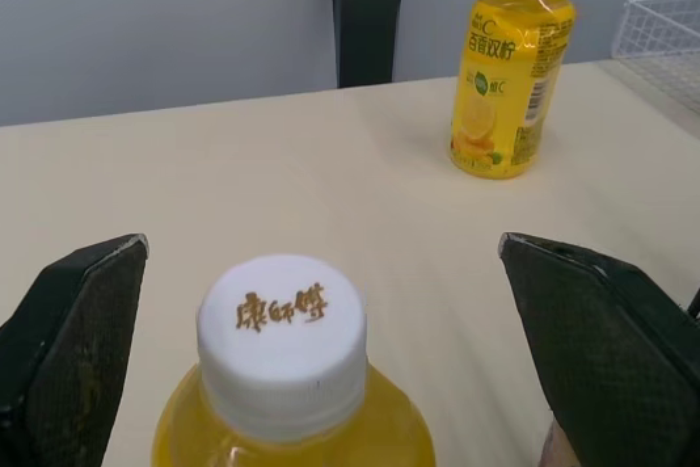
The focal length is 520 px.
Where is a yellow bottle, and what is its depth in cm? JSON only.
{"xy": [523, 17], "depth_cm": 30.2}
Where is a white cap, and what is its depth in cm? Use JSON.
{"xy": [282, 319], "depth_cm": 8.3}
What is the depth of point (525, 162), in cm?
35.6
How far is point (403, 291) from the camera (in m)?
0.28
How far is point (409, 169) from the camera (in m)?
0.38
